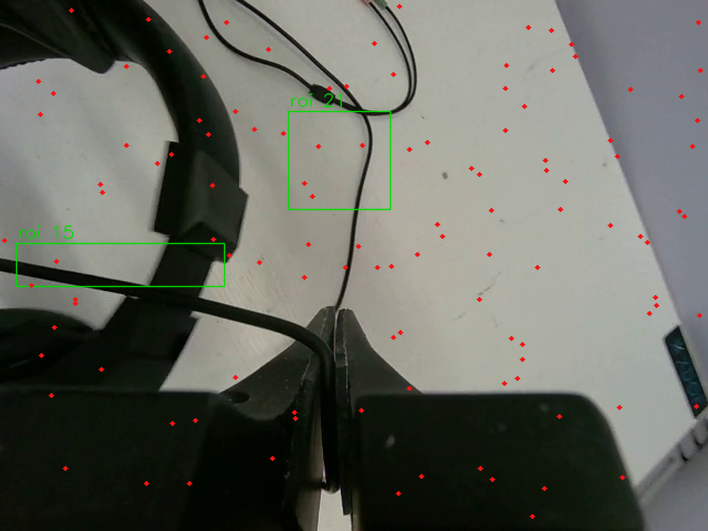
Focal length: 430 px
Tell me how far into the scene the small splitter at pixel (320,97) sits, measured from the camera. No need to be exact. 351 millimeters
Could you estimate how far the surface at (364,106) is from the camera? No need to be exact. 368 millimeters
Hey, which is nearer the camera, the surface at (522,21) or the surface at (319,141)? the surface at (319,141)
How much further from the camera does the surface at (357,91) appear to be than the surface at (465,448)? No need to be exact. 334 millimeters
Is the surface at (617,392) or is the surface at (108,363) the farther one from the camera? the surface at (617,392)
